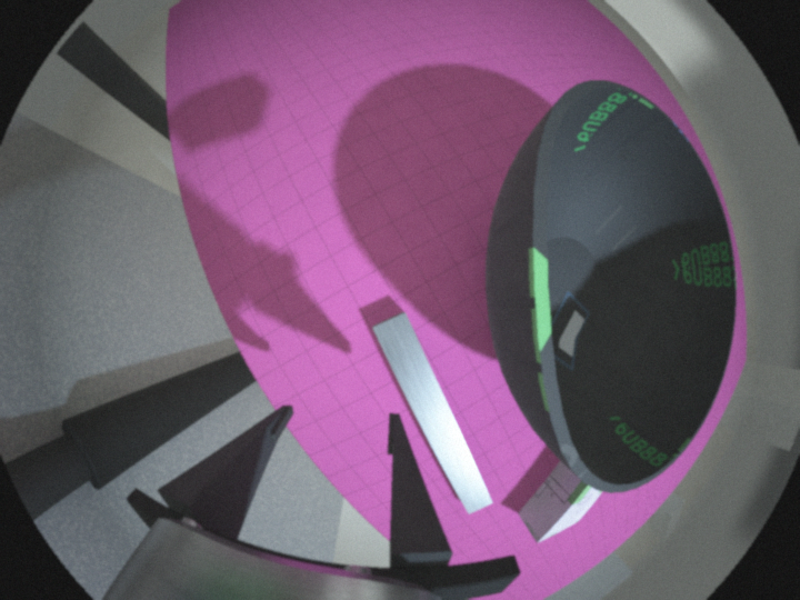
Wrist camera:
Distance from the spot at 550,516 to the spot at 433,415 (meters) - 0.12 meters
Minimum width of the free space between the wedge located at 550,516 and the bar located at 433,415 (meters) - 0.04 meters
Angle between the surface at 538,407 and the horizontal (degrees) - 89 degrees
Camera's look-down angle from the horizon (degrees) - 86 degrees
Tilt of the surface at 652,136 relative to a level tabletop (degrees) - 86 degrees
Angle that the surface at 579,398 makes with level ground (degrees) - 51 degrees
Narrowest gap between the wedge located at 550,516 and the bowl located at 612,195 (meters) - 0.04 meters
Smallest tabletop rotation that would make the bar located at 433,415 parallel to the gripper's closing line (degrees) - 64 degrees
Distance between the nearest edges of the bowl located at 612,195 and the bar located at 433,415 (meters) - 0.04 meters
